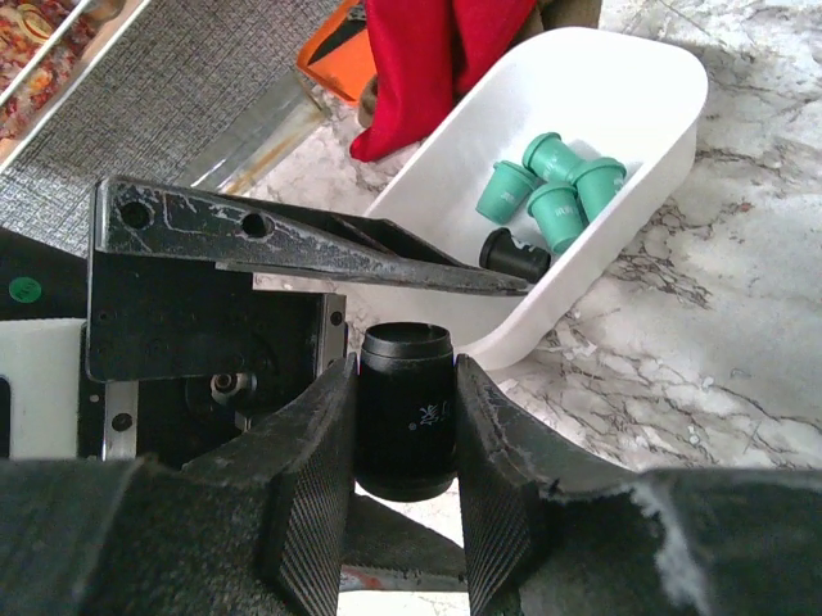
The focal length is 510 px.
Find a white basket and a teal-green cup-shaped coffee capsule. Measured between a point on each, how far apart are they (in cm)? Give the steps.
White basket: pixel (623, 96), depth ≈ 36.4 cm
Teal-green cup-shaped coffee capsule: pixel (511, 182), depth ≈ 36.9 cm
Gap in the image plane ≈ 10.2 cm
Depth gap = 36.9 - 36.4 = 0.5 cm
Straight-line distance = sqrt(gap in the image plane^2 + depth gap^2) = sqrt(10.2^2 + 0.5^2) = 10.2 cm
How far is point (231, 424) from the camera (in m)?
0.191
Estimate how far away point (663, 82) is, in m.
0.325
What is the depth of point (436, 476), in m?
0.131
